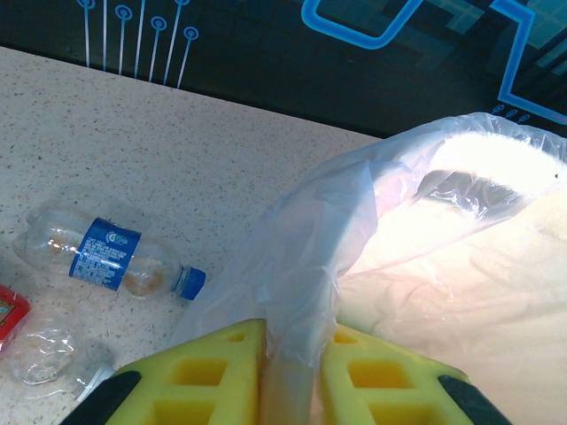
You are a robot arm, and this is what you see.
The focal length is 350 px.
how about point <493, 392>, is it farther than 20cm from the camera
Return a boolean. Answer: true
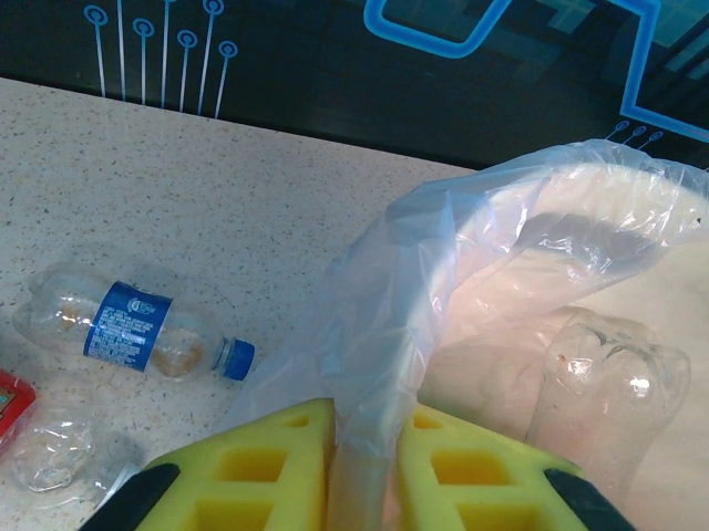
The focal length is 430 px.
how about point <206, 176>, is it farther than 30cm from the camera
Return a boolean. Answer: true
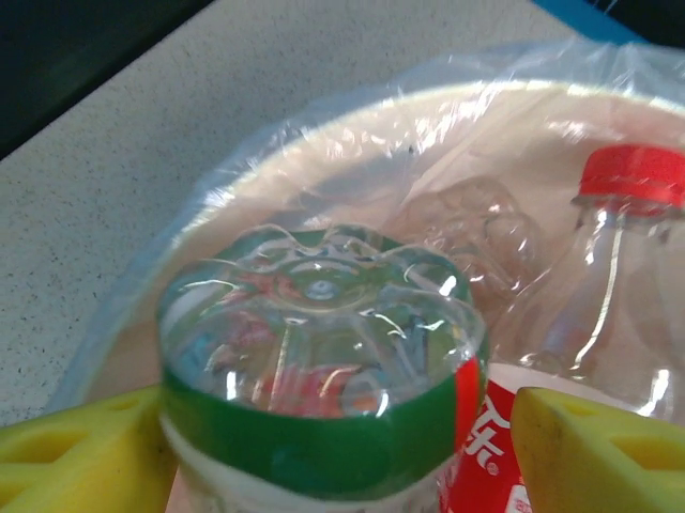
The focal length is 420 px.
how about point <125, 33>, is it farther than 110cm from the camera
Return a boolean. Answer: false
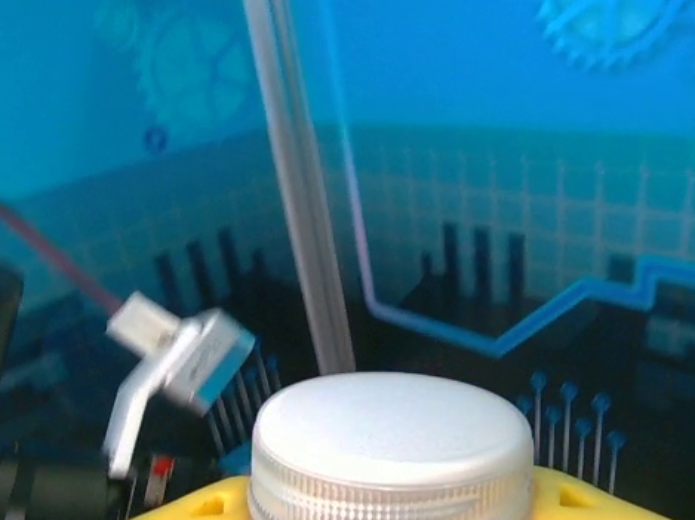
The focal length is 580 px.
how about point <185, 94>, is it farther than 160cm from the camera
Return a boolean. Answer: false
